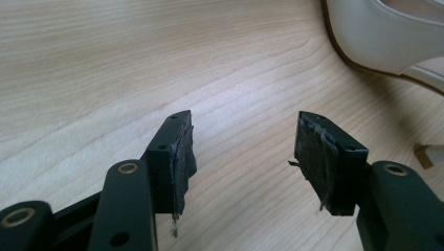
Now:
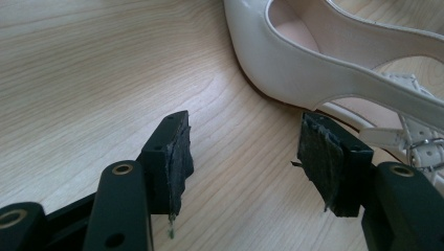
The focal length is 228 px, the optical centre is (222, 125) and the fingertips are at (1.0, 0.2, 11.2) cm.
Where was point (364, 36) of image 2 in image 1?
out of view
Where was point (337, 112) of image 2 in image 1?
[423, 75]
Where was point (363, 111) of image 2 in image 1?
out of view
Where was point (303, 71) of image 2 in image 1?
[400, 37]
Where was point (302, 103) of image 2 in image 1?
[389, 68]
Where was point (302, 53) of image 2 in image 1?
[405, 21]
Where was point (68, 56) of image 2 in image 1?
out of view
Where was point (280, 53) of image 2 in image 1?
[380, 21]
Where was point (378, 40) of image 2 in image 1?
out of view
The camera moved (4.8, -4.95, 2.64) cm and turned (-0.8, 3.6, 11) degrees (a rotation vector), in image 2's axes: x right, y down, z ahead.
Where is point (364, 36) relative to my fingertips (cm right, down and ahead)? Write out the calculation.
In image 1: out of view, so can't triangulate
Depth by eye ≈ 15.0 cm
Right of the camera ≈ 9.5 cm
Down from the camera ≈ -6.0 cm
From the fingertips = (right, down, depth) - fingertips = (9.5, -6.0, 15.0) - (1.0, 0.2, 11.2) = (8.5, -6.2, 3.8) cm
Between the fingers? no
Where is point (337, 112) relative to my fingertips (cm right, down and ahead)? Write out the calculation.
In image 1: (423, 75)
Lens distortion: small
With the camera's turn undone = (423, 75) rotated by (0.8, -3.6, -11) degrees = (387, 40)
Parallax in y = 40 - 112 = -72 px
Pixels from centre = 40 - 125 = -85 px
Depth = (focal length × move down - pixels from centre × move ahead) / parallax = (228 × (-4.95) - (-85) × 2.64) / (-72) = (-1128.6 - (-224.4)) / (-72) = -904.2 / (-72) = 12.6 cm
Right of the camera = (x - centre x) × depth / focal length = (337 - 222) × 12.6 / 228 = 6.4 cm
Down from the camera = (y - centre y) × depth / focal length = (112 - 125) × 12.6 / 228 = -0.7 cm
From the fingertips = (right, down, depth) - fingertips = (6.4, -0.7, 12.6) - (1.0, 0.2, 11.2) = (5.4, -0.9, 1.4) cm
Between the fingers? no
